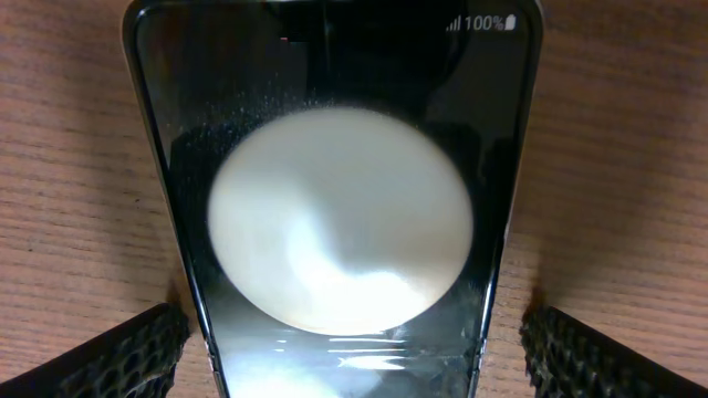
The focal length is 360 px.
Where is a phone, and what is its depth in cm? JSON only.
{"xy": [239, 62], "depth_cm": 6.2}
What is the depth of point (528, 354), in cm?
9.6
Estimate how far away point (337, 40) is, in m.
0.060
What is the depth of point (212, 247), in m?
0.077
